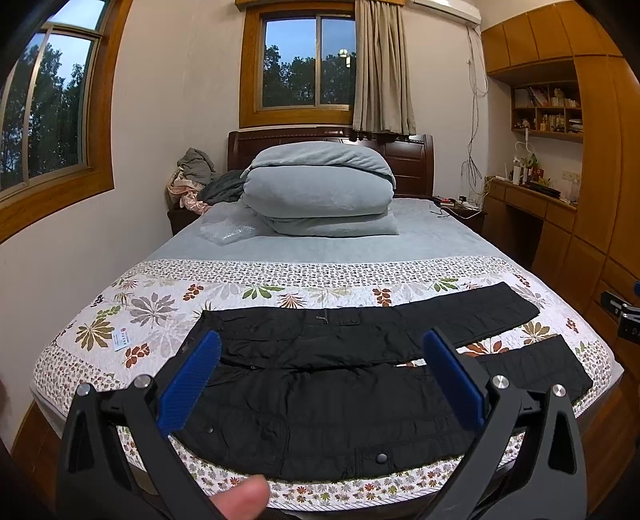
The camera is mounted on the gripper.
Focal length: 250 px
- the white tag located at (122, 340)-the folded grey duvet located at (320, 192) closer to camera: white tag
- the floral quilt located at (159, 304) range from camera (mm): 594
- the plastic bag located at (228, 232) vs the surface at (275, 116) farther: surface at (275, 116)
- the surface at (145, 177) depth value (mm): 1403
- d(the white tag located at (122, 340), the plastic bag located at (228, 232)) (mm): 733
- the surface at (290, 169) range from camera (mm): 1053
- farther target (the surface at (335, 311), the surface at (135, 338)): surface at (335, 311)
